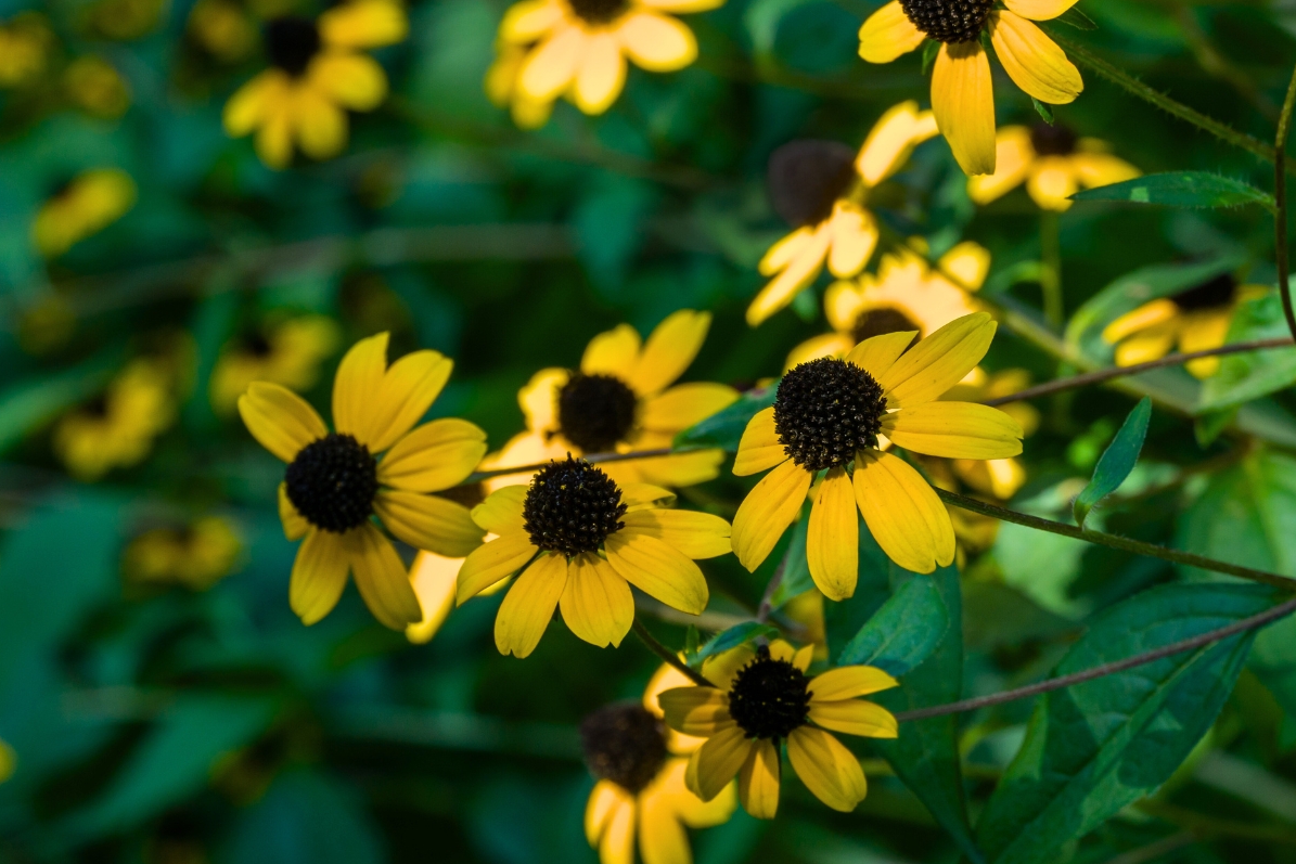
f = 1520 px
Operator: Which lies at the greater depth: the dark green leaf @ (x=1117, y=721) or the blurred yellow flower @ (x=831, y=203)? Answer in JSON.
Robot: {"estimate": "blurred yellow flower"}
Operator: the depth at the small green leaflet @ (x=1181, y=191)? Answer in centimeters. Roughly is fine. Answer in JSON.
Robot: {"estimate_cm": 21}
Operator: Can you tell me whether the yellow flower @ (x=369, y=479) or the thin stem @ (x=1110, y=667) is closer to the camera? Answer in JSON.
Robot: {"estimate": "thin stem"}
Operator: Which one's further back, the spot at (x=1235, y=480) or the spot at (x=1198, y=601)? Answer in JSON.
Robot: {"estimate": "spot at (x=1235, y=480)"}
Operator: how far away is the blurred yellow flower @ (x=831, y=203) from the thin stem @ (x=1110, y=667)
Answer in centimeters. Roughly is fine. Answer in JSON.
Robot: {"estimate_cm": 12}
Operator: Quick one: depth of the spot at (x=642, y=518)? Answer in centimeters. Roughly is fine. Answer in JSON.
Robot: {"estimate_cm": 23}
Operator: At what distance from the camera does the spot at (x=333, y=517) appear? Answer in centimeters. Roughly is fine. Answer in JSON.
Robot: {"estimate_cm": 27}
